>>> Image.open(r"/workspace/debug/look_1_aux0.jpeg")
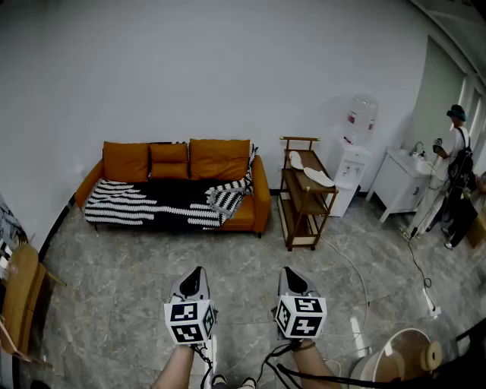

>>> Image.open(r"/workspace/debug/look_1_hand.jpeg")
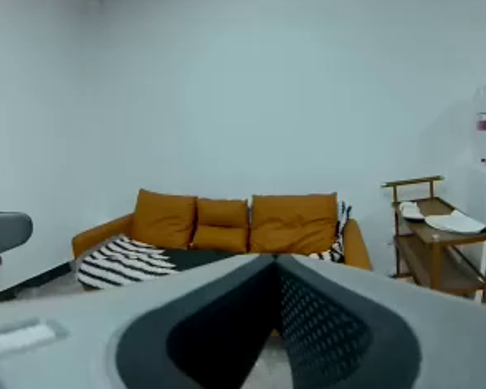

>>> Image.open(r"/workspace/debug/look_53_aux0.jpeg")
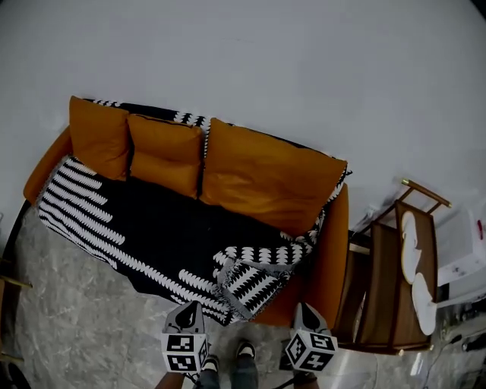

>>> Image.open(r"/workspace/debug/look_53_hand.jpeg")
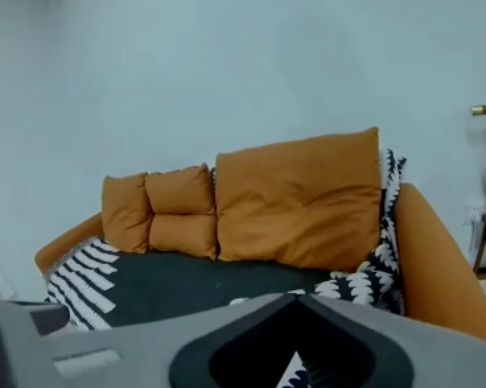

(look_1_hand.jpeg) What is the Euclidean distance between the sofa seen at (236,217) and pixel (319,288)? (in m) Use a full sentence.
The distance from the sofa seen at (236,217) to pixel (319,288) is 1.54 m.
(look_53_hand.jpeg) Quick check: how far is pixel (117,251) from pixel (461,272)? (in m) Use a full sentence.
Going straight from pixel (117,251) to pixel (461,272) covers 1.25 m.
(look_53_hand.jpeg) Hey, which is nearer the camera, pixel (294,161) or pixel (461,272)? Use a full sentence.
Of pixel (294,161) and pixel (461,272), nearest the camera position is pixel (461,272).
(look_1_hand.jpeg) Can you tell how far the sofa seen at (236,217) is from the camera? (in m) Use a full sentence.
Seen from the camera, the sofa seen at (236,217) lies at a depth of 1.62 m.
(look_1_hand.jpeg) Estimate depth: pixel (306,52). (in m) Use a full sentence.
The camera sees pixel (306,52) at a depth of 1.37 m.
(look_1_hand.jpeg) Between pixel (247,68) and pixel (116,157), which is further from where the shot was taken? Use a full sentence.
Out of pixel (116,157) and pixel (247,68), the one further from the camera is pixel (116,157).
